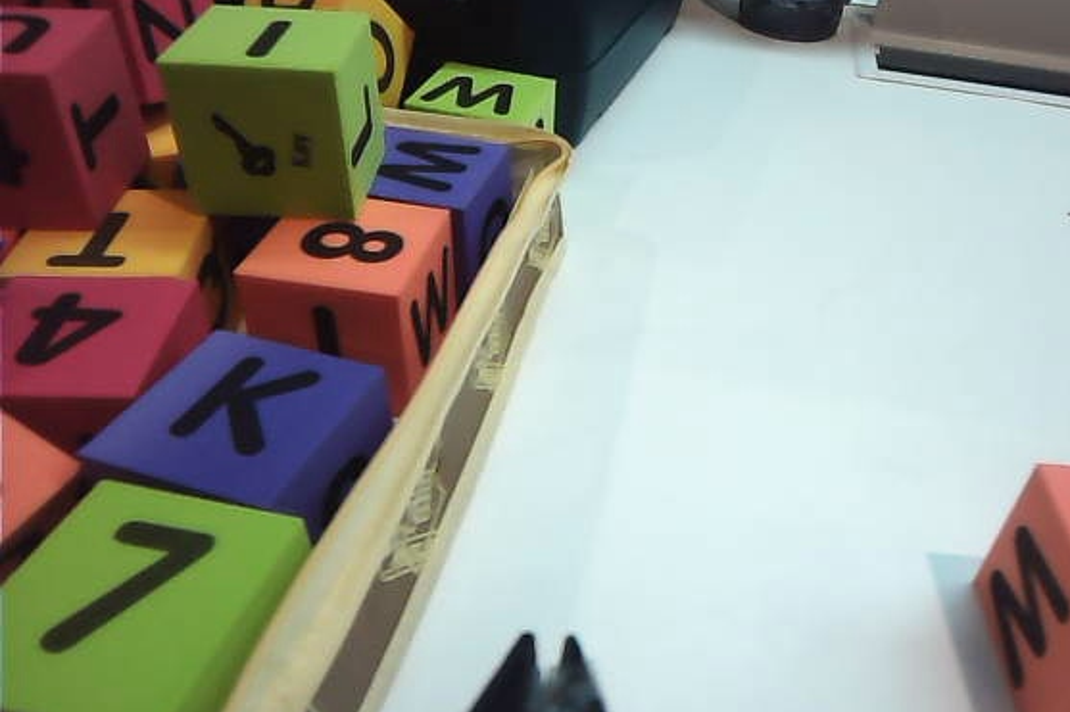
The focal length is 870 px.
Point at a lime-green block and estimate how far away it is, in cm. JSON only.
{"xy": [271, 110], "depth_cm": 25.7}
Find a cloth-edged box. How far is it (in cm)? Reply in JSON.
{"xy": [413, 494], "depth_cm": 21.2}
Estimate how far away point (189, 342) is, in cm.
24.5
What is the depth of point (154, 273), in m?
0.256
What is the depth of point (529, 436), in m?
0.290
